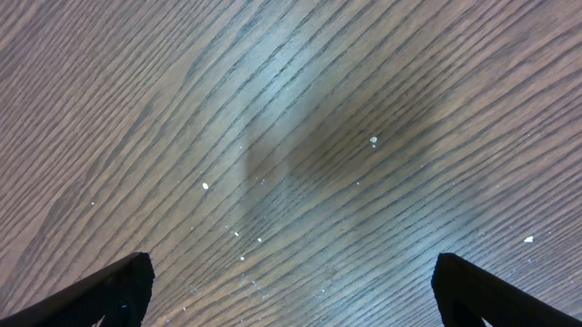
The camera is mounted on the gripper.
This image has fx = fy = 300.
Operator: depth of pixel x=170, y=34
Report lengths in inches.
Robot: About 7.3 inches from the camera.
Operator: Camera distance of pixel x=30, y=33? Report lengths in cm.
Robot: Close to 19.6 centimetres.
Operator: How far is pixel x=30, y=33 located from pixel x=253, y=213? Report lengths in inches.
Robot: roughly 7.6 inches
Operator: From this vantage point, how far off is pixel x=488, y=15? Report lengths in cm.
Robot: Roughly 16.5 centimetres from the viewpoint.
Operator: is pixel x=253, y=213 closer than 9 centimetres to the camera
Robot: No.
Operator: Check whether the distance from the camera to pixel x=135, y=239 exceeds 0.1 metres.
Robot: Yes.
